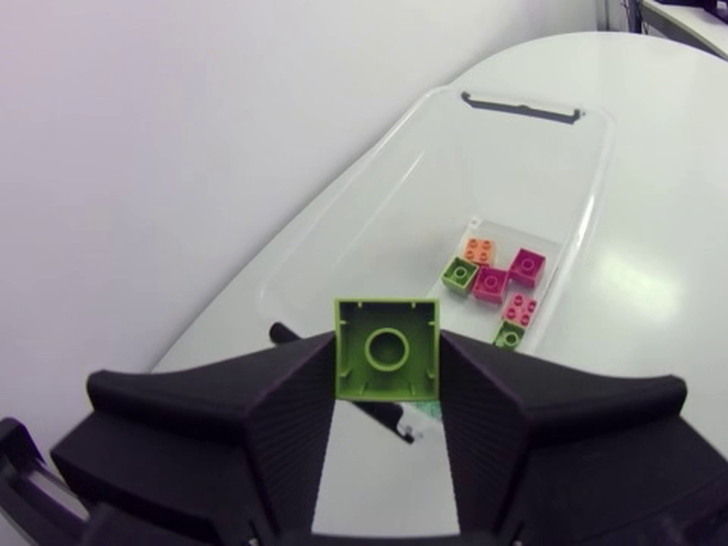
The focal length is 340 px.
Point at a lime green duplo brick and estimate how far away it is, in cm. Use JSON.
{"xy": [387, 349], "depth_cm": 10.3}
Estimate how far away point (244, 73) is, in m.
0.411
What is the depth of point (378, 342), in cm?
10.3
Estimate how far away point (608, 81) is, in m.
0.515
